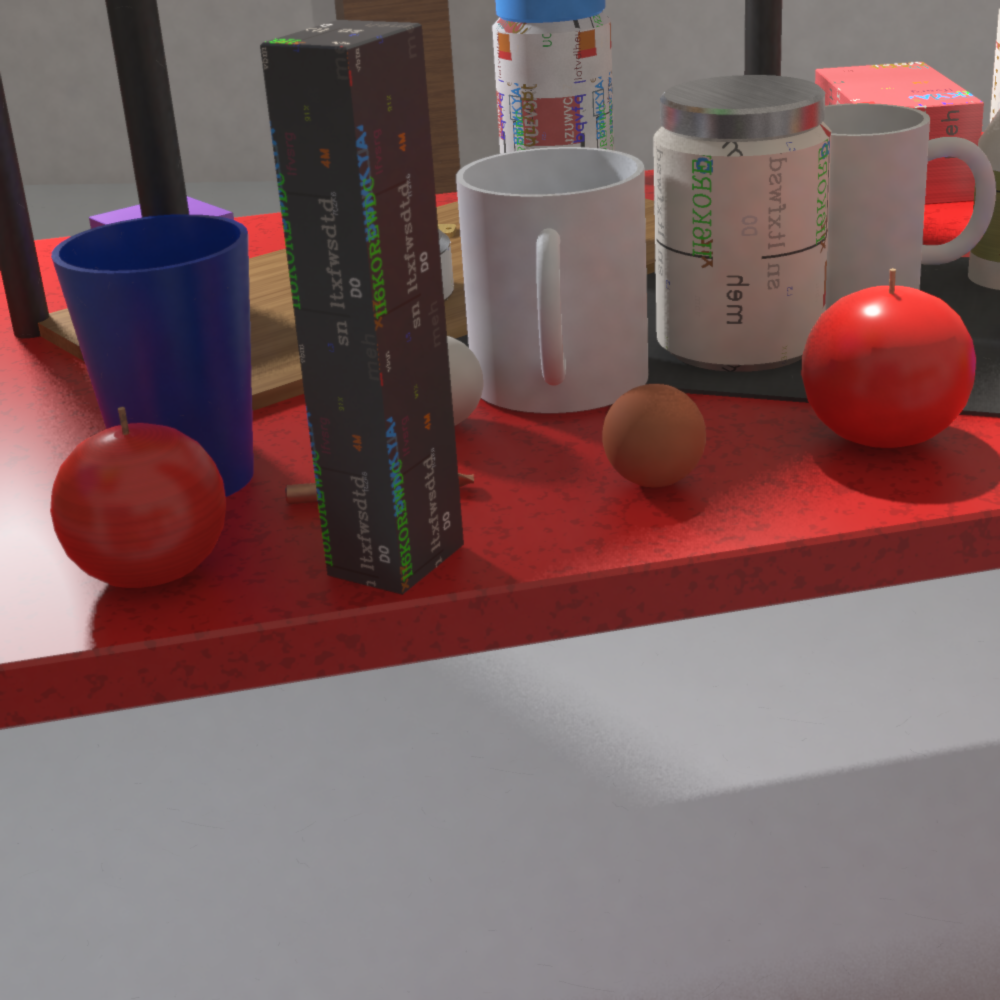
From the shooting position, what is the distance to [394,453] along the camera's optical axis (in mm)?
555

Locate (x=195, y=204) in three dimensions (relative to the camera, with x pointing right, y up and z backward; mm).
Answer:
(-167, 162, -847)

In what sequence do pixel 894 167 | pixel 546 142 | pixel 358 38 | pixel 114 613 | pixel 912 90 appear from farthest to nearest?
pixel 912 90
pixel 546 142
pixel 894 167
pixel 114 613
pixel 358 38

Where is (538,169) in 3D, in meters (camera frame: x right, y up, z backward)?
(0.019, 0.160, -0.751)

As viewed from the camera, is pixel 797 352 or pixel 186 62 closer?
pixel 797 352

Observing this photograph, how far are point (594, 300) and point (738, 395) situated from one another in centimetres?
8.6

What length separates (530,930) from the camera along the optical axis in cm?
139.2

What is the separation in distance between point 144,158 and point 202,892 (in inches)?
37.90

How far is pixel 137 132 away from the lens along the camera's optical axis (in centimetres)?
66.1

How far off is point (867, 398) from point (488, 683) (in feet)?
3.814

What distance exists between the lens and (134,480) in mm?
562

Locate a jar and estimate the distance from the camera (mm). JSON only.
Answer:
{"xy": [741, 220], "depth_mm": 709}

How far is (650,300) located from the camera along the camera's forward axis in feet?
2.783

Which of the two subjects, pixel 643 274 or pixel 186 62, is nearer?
pixel 643 274

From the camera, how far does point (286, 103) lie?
51.1cm

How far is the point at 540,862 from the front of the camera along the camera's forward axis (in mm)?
1475

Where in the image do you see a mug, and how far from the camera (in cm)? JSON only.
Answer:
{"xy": [552, 256], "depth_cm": 65.8}

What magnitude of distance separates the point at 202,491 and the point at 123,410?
4.2 centimetres

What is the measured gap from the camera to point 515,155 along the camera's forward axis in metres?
0.744
